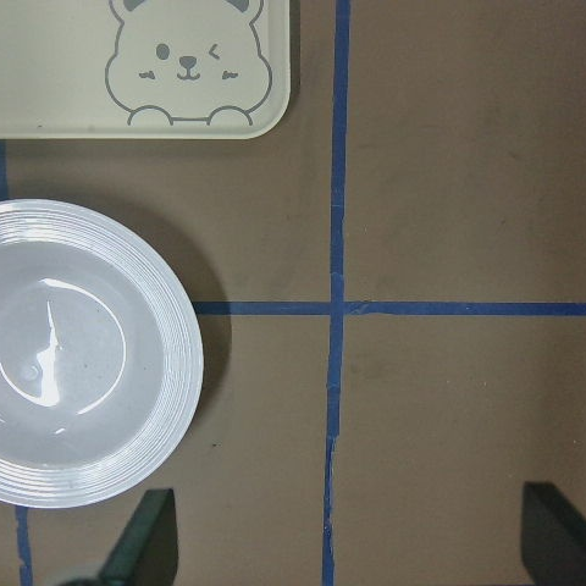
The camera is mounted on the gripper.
Along the tool's pointing axis, how far past the tip is the plate located at 44,353? Round it. Reply in plain English. Answer: The along-axis distance from the fingertips to the plate located at 44,353 works out to 10 inches.
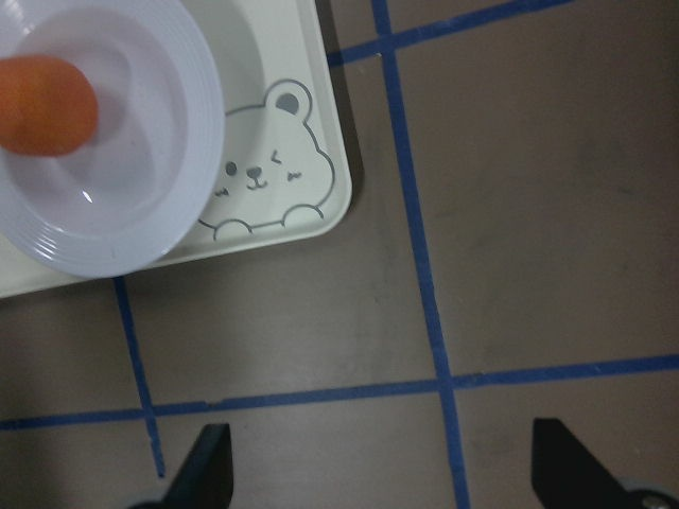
Along the tool's pointing axis, how far past the tip is the orange located at 44,107? Round it. Reply in plain English. Answer: The along-axis distance from the fingertips to the orange located at 44,107 works out to 7 inches.
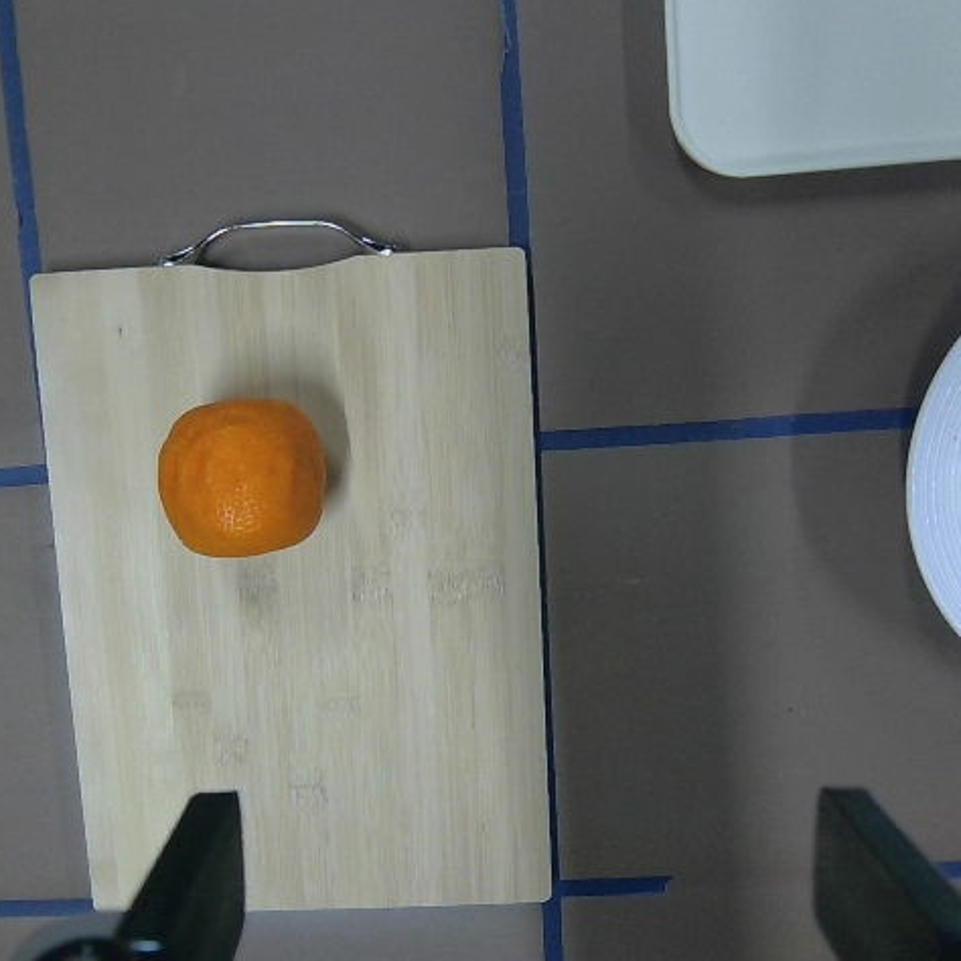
Along the tool's pointing axis, how far past the tip is the orange located at 244,477? Round it. Reply in plain English. Answer: The along-axis distance from the fingertips to the orange located at 244,477 works out to 9 inches.
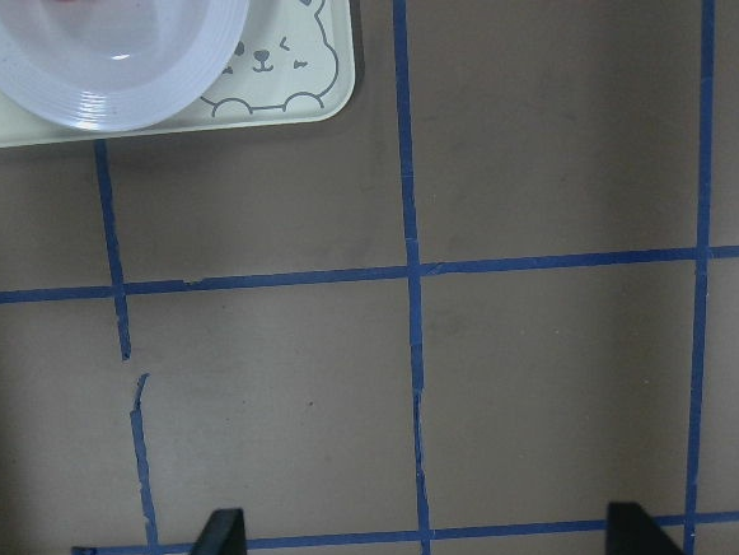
Along the tool's pointing axis, how far past the tip is the tray located at 318,77? Round it. Reply in plain English. Answer: The along-axis distance from the fingertips to the tray located at 318,77 works out to 13 inches.
